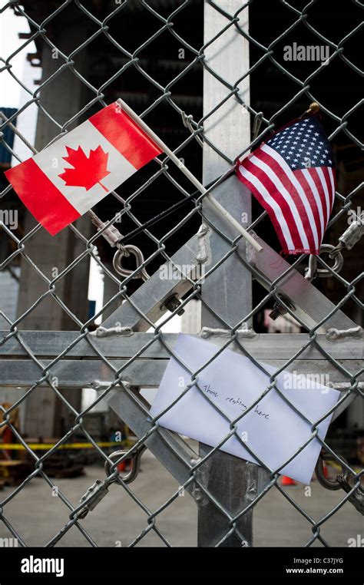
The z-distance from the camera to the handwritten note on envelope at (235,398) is 77 cm.
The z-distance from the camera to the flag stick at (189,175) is 77 cm.
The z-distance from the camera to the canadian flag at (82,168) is 80 cm.
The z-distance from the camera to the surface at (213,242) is 79 cm.
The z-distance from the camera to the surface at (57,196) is 80 cm.
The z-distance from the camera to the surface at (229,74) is 81 cm.
